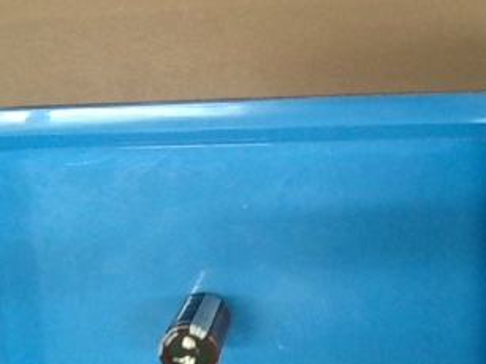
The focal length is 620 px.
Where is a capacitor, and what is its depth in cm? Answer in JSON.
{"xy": [195, 334], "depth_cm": 29.8}
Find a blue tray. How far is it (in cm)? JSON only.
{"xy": [377, 236], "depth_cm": 33.1}
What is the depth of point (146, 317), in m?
0.35
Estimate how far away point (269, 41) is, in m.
0.32
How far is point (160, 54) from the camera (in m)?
0.33
